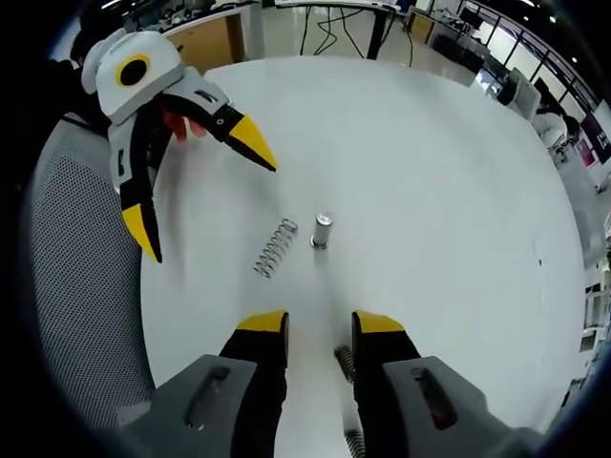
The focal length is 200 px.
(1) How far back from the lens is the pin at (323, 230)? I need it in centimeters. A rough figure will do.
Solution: Around 13 centimetres.
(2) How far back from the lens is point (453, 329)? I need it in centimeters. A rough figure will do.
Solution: Around 15 centimetres.
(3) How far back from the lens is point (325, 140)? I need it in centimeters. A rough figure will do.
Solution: Around 22 centimetres.
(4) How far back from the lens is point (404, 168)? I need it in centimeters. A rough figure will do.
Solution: Around 22 centimetres.
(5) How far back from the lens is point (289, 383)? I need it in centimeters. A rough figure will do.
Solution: Around 13 centimetres.
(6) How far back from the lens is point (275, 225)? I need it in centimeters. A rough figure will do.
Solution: Around 18 centimetres.
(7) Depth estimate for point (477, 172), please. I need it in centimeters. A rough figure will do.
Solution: Around 23 centimetres.
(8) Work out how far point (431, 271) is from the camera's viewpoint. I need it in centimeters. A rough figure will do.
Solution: Around 17 centimetres.
